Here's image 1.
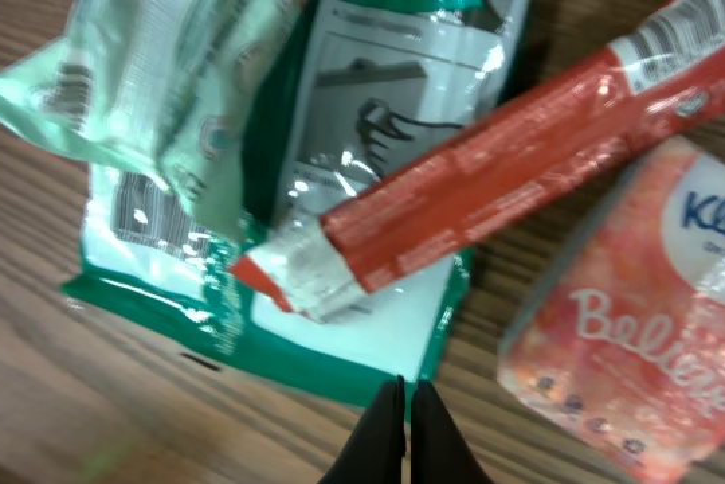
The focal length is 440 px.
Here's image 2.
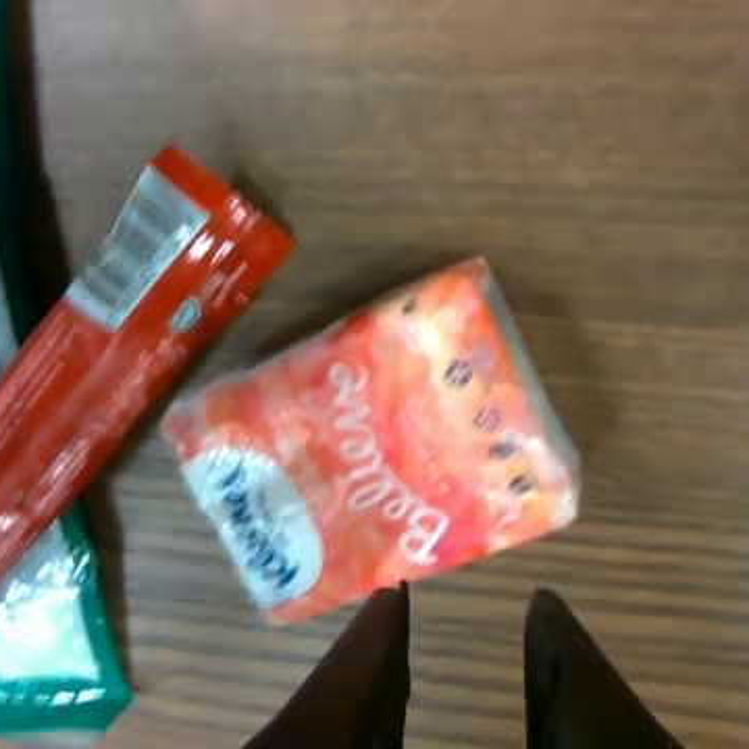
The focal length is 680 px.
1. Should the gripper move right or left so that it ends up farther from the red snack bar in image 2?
Right
